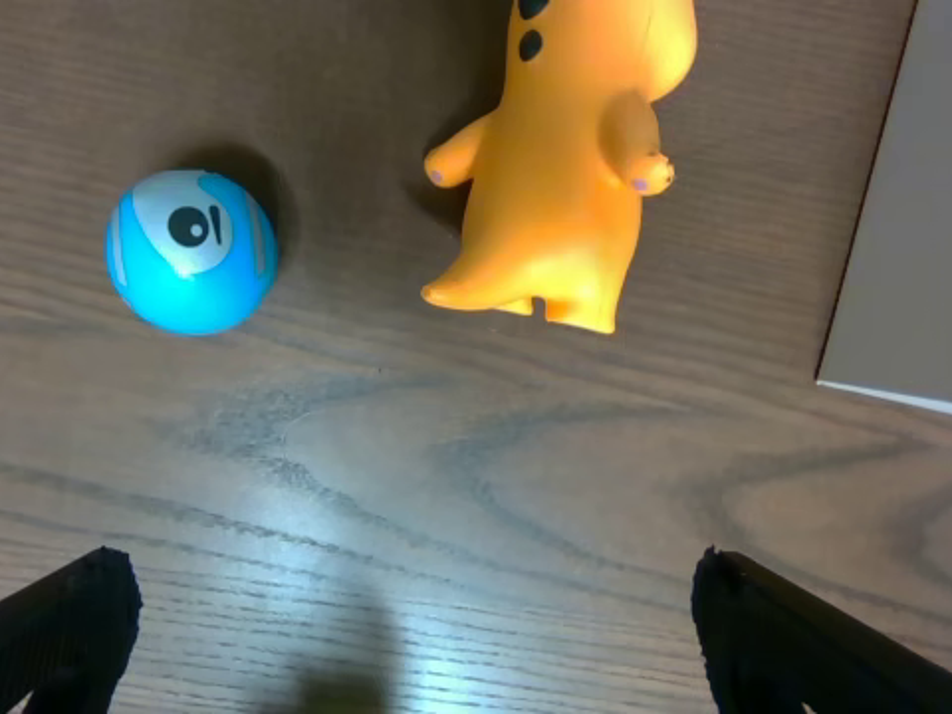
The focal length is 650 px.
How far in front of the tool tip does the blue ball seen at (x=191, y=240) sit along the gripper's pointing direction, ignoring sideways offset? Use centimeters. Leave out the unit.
13.2
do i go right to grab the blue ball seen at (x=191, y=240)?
No
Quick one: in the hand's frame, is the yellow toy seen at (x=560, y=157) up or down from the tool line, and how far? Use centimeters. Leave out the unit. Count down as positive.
-3.8
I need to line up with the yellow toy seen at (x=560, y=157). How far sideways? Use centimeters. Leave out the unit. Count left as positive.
-4.9
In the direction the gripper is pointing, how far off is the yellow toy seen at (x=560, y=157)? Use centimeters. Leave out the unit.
14.6
